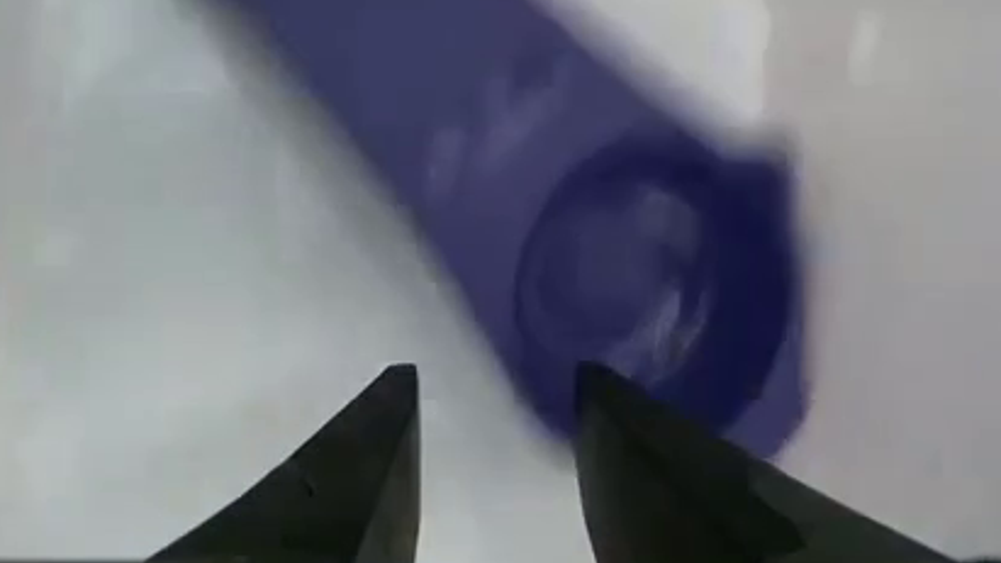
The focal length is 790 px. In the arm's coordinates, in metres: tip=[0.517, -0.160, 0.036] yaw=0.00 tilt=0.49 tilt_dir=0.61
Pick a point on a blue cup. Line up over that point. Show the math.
Blue cup: pixel (634, 254)
Spot straight below the gripper: (410, 347)
Gap right in the picture ≈ 0.042 m
Gap up in the picture ≈ 0.016 m
Picture right, in the arm's axes = (cos(yaw), sin(yaw)) = (cos(0.00), sin(0.00)) = (1.000, 0.000)
Picture up, in the arm's axes = (-sin(yaw), cos(yaw)) = (0.000, 1.000)
Move = gap right * picture right + gap up * picture up = 0.042 * (1.000, 0.000) + 0.016 * (0.000, 1.000) = (0.042, 0.016) m
Goal = tip + move = (0.517, -0.160) + (0.042, 0.016) = (0.559, -0.144) m
Length of the move = sqrt(0.042^2 + 0.016^2) = 0.045 m
Lined up already (within 0.02 m)? 0.045 >= 0.02, so no
